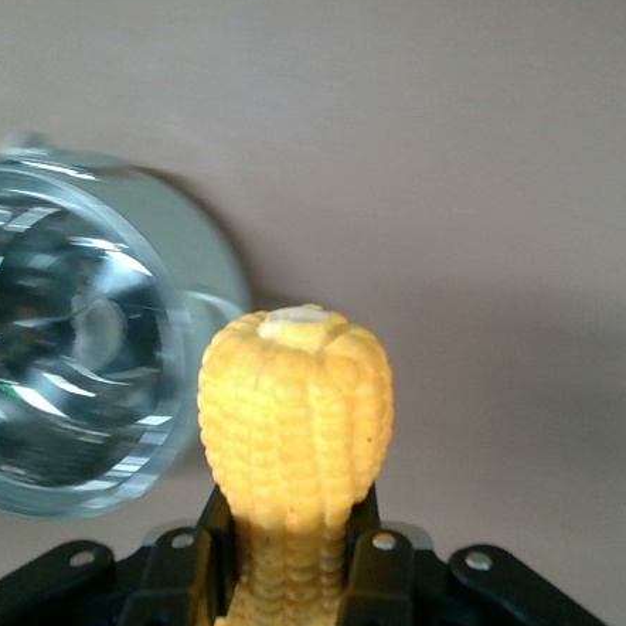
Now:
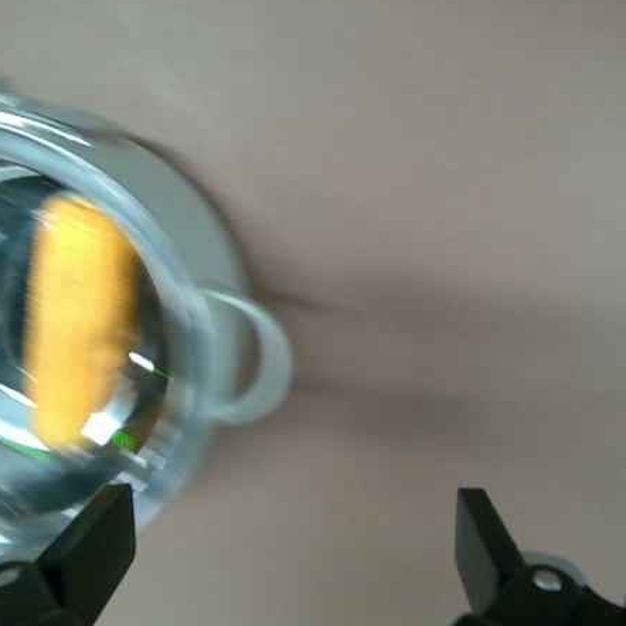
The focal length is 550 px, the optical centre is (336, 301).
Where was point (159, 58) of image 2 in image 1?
[165, 103]
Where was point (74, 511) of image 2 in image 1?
[102, 476]
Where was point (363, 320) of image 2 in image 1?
[353, 315]
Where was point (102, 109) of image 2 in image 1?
[125, 149]
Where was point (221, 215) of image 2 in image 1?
[224, 230]
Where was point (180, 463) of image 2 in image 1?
[177, 435]
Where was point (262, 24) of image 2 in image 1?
[245, 65]
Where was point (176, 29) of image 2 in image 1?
[177, 77]
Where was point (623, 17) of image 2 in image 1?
[574, 14]
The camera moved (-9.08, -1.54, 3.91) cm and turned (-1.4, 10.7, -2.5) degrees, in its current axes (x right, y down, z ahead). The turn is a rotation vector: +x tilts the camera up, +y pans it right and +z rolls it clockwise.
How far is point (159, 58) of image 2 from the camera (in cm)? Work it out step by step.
Same point in image 1: (165, 103)
Lens distortion: small
Corrected for the turn = (165, 103) rotated by (1.4, -10.7, 2.5) degrees = (52, 61)
Shift in x = 52 - 159 = -107 px
Pixels from centre = 52 - 336 = -284 px
Depth = (focal length · move right - pixels from centre · move ahead) / shift = (550 · (-9.08) - (-284) · 3.91) / (-107) = (-4994 - (-1110.44)) / (-107) = -3883.56 / (-107) = 36.3 cm
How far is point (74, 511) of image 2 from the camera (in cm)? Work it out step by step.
Same point in image 1: (102, 476)
Lens distortion: small
Corrected for the turn = (102, 476) rotated by (1.4, -10.7, 2.5) degrees = (-37, 465)
Shift in x = -37 - 74 = -111 px
Pixels from centre = -37 - 336 = -373 px
Depth = (focal length · move right - pixels from centre · move ahead) / shift = (550 · (-9.08) - (-373) · 3.91) / (-111) = (-4994 - (-1458.43)) / (-111) = -3535.57 / (-111) = 31.9 cm
